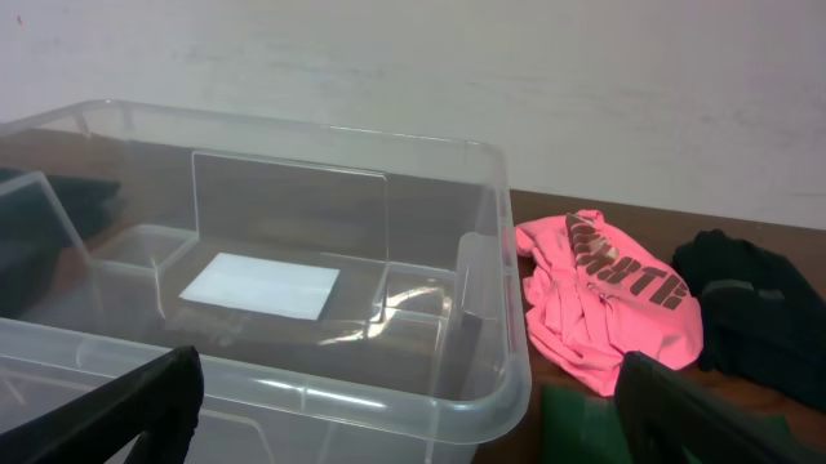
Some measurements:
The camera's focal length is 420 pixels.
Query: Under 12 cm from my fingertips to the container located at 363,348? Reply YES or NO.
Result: NO
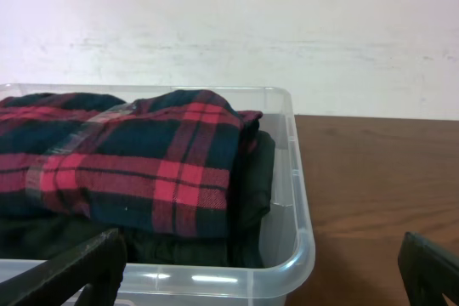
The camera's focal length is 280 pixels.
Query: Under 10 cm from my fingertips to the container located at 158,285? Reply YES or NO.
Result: YES
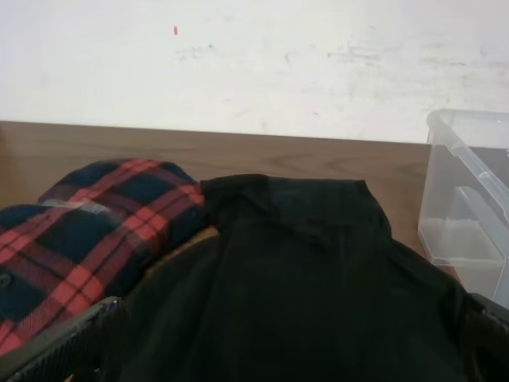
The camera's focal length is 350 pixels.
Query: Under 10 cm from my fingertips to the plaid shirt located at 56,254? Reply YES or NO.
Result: NO
